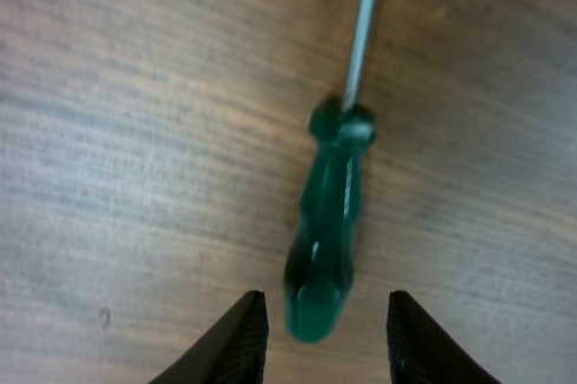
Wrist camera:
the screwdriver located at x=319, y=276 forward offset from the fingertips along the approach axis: 0.3in
